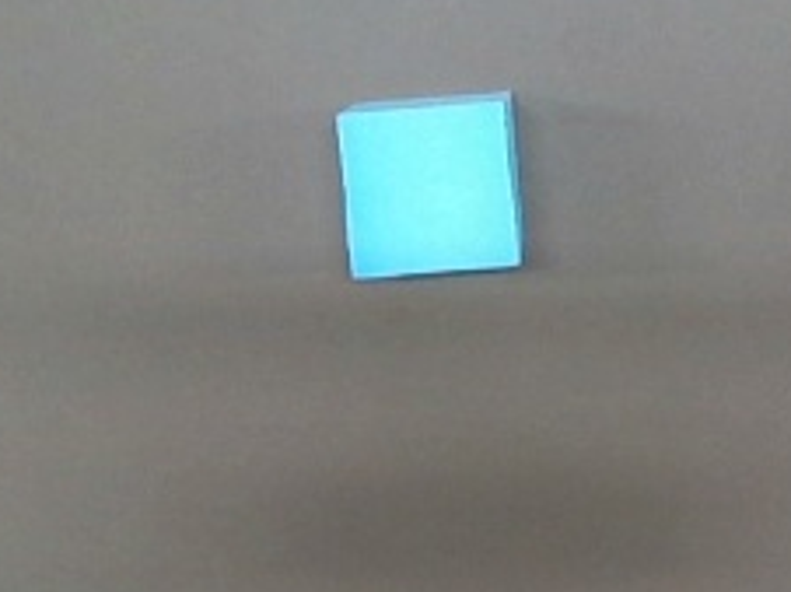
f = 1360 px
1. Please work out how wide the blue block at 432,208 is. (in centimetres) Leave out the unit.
6.1
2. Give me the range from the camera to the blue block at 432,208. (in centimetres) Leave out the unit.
48.8
